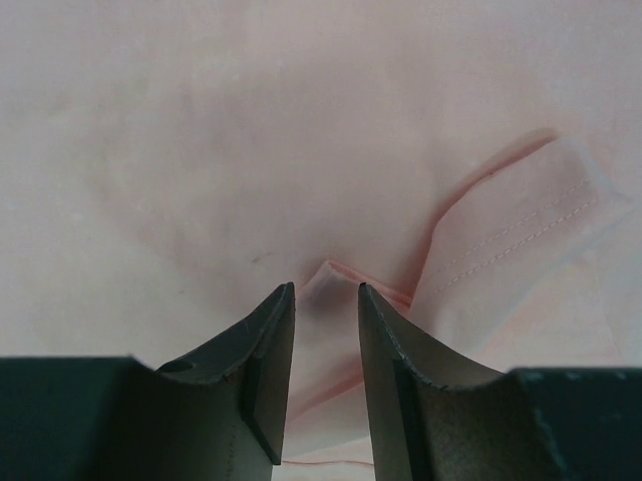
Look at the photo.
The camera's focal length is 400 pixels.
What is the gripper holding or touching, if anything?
Apparently some pale pink fabric.
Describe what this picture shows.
A dark two-fingered gripper reaches over pale pink fabric that has folds and a stitched hem.
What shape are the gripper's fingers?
They are angular and narrow toward their tips.
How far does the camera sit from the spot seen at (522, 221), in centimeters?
15.9
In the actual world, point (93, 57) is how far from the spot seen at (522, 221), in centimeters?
17.1
